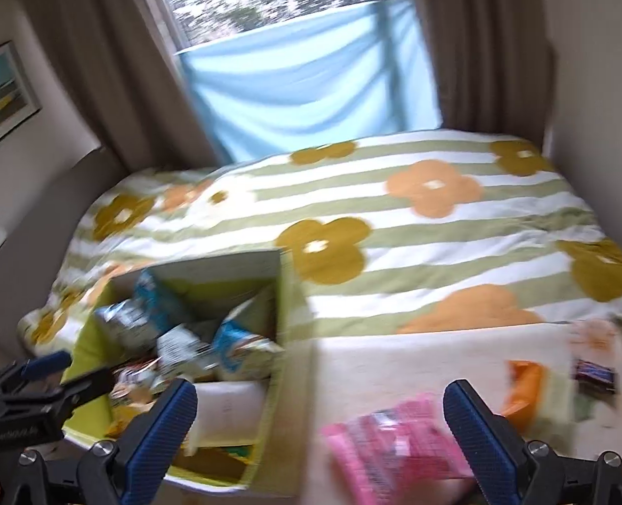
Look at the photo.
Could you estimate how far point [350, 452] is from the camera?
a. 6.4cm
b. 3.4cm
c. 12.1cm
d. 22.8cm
d.
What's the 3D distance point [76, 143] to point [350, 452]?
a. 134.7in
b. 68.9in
b.
